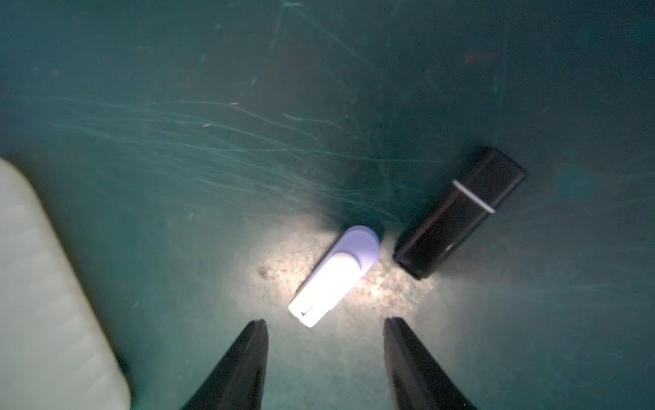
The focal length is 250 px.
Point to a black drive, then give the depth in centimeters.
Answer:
(461, 212), 10.1 centimeters

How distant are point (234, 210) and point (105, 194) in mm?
96

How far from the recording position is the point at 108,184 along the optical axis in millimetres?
155

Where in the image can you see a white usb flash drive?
[333,276]

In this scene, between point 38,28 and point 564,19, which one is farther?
point 38,28

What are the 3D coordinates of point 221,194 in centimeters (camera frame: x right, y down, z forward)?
(-5.9, -0.6, 13.6)

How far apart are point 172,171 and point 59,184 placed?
0.329 feet

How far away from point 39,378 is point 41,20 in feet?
0.651

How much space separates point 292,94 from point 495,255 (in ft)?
0.364

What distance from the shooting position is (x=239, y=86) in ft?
0.387

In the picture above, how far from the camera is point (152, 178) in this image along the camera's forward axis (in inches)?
5.71

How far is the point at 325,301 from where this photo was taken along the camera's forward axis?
5.01 inches

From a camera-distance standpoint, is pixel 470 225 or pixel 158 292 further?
pixel 158 292

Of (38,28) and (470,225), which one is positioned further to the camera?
(38,28)

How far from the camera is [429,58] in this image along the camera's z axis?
3.84 inches

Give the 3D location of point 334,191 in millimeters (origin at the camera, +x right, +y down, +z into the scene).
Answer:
(3, -6, 120)

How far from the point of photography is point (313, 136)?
116 mm

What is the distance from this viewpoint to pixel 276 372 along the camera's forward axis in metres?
0.159

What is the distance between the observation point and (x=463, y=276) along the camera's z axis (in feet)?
0.381
